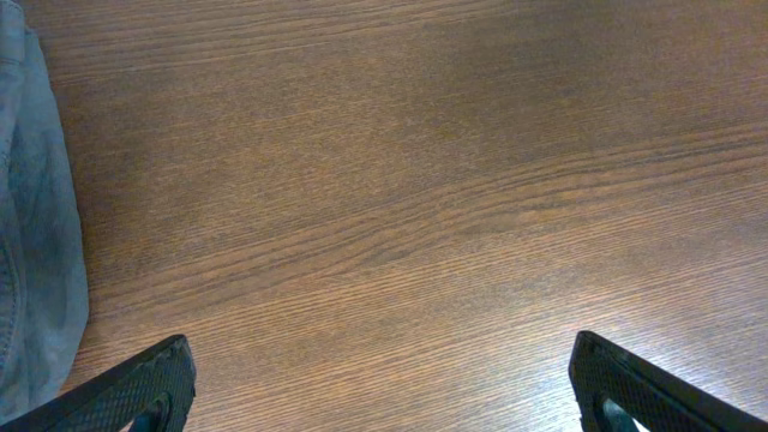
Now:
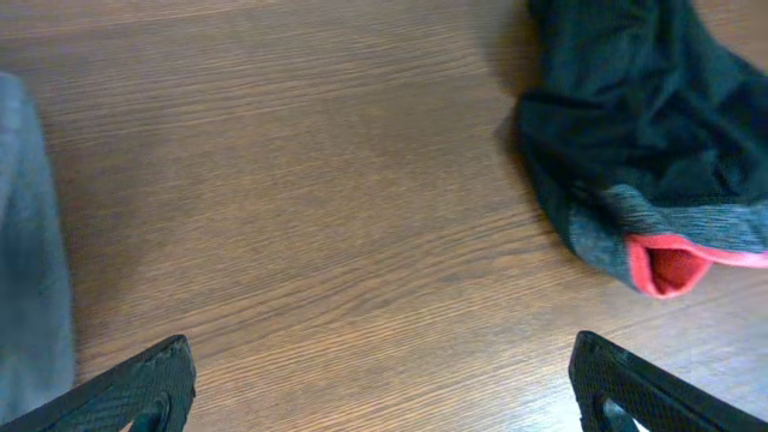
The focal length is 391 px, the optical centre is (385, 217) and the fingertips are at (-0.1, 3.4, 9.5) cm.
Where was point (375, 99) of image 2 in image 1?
[395, 40]
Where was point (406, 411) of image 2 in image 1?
[419, 362]
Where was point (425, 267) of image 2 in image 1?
[445, 218]
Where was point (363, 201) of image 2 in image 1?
[381, 148]
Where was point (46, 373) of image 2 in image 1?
[60, 310]
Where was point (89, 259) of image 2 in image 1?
[98, 201]
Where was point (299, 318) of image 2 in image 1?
[313, 266]
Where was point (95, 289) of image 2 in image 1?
[106, 231]
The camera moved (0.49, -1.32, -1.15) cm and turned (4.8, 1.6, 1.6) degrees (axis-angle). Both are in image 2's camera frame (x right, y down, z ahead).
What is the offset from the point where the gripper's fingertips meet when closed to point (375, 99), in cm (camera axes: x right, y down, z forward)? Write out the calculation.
Same point in image 1: (395, 40)
Lens distortion: small
Without the rotation = (395, 40) rotated by (-4.8, -1.6, -1.6) degrees = (380, 78)
Disparity in y = 78 - 99 = -21 px
Pixels from centre = 78 - 217 = -139 px
Depth = (focal length · move down - pixels from centre · move ahead) / disparity = (391 · (-1.32) - (-139) · (-1.15)) / (-21) = (-516.12 - 159.85) / (-21) = -675.97 / (-21) = 32.2 cm
Right of the camera = (x - centre x) · depth / focal length = (375 - 385) · 32.2 / 391 = -0.8 cm
Down from the camera = (y - centre y) · depth / focal length = (99 - 217) · 32.2 / 391 = -9.7 cm
From the fingertips = (right, down, depth) - fingertips = (-0.8, -9.7, 32.2) - (-0.1, 3.4, 9.5) = (-0.7, -13.1, 22.7) cm
If I closed now, would that point be between the fingertips? no
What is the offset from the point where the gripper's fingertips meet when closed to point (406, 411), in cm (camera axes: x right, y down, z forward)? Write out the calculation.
Same point in image 1: (419, 362)
Lens distortion: small
Without the rotation = (419, 362) rotated by (-4.8, -1.6, -1.6) degrees = (414, 399)
Disparity in y = 399 - 411 = -12 px
Pixels from centre = 399 - 217 = 182 px
Depth = (focal length · move down - pixels from centre · move ahead) / disparity = (391 · (-1.32) - 182 · (-1.15)) / (-12) = (-516.12 - (-209.3)) / (-12) = -306.82 / (-12) = 25.6 cm
Right of the camera = (x - centre x) · depth / focal length = (406 - 385) · 25.6 / 391 = 1.4 cm
Down from the camera = (y - centre y) · depth / focal length = (411 - 217) · 25.6 / 391 = 12.7 cm
From the fingertips = (right, down, depth) - fingertips = (1.4, 12.7, 25.6) - (-0.1, 3.4, 9.5) = (1.5, 9.3, 16.1) cm
If I closed now, would that point be between the fingertips? no
